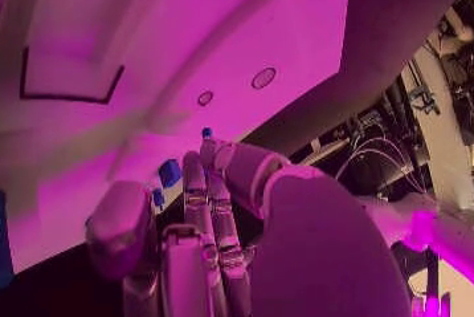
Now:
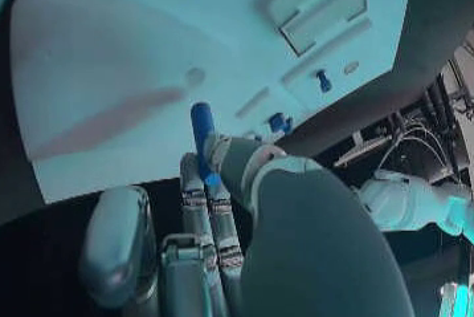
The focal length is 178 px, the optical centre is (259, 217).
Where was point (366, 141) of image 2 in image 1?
[323, 146]
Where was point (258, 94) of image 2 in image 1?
[120, 154]
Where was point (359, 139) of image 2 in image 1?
[317, 145]
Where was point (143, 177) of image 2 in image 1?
[40, 256]
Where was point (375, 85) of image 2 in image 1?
[318, 94]
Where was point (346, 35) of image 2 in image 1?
[230, 25]
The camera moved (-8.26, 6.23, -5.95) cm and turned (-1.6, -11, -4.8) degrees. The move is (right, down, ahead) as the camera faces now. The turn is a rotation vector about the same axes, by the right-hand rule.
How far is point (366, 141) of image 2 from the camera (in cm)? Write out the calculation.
In image 1: (323, 146)
Lens distortion: too large to triangulate
Depth by eye ≈ 137.4 cm
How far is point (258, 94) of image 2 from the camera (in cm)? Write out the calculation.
In image 1: (120, 154)
Lens distortion: too large to triangulate
Depth by eye ≈ 19.0 cm
